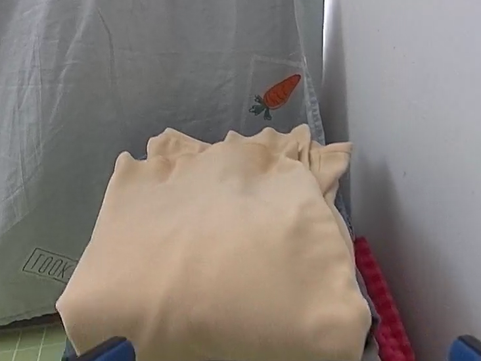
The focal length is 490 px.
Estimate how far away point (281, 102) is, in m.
0.563
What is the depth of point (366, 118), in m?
0.488
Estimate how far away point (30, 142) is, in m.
0.475
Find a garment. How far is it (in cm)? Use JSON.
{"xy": [218, 254], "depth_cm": 29.9}
